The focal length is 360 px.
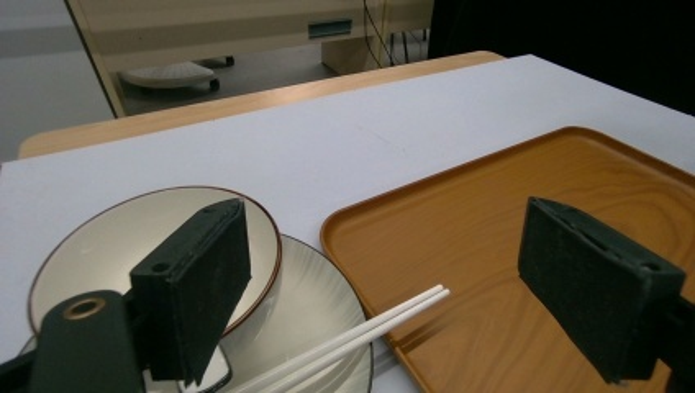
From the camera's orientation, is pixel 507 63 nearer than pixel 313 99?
No

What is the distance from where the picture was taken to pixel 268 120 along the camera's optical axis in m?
0.429

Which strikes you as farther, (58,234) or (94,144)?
(94,144)

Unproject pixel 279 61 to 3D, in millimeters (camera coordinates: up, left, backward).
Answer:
(749, 370, -1971)

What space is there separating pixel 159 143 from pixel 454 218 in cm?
31.1

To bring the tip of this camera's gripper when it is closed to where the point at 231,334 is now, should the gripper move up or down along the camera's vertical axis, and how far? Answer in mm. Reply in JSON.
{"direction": "down", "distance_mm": 50}

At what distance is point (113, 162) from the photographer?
347 millimetres

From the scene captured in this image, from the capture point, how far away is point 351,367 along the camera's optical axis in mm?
193

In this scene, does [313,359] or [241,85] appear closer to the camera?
[313,359]

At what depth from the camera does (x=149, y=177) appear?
332mm

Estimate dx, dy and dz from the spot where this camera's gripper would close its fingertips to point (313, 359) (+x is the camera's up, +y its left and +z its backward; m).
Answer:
(-0.088, 0.029, -0.092)

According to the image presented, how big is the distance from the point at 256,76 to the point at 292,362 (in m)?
1.789

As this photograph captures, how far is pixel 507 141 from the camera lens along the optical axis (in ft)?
1.378

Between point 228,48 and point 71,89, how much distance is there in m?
0.507

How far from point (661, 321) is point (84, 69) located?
1.394 m

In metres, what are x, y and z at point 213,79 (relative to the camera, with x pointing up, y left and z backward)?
(0.564, 0.638, -1.710)

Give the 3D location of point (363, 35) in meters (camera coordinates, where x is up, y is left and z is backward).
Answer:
(0.699, -0.075, -1.539)

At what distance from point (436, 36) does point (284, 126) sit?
1208 mm

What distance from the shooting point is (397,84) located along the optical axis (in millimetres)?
537

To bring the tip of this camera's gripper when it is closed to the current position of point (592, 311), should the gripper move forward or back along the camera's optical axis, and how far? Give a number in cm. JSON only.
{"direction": "back", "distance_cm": 4.1}

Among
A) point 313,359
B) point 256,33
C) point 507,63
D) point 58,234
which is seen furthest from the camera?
point 256,33

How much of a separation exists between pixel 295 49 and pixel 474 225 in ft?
6.805

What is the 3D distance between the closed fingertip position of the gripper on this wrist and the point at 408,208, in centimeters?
20.8

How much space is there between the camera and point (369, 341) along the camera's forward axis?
194mm

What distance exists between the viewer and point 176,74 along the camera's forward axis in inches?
62.72

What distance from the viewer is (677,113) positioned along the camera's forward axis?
508 mm

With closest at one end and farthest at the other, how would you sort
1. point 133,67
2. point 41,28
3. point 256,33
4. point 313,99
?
point 313,99 < point 41,28 < point 133,67 < point 256,33
